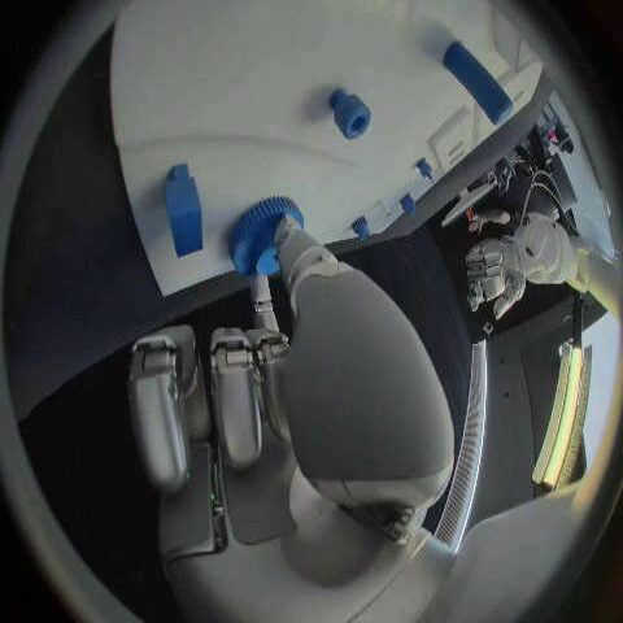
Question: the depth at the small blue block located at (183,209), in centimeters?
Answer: Its depth is about 4.8 cm.

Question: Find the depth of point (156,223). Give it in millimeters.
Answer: It's 64 mm away.

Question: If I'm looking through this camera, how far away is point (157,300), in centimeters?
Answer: Somewhere near 12.0 cm.

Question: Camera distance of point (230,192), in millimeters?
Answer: 77 mm.

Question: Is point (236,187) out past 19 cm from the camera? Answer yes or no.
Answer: No.

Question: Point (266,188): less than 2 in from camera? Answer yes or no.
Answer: No.

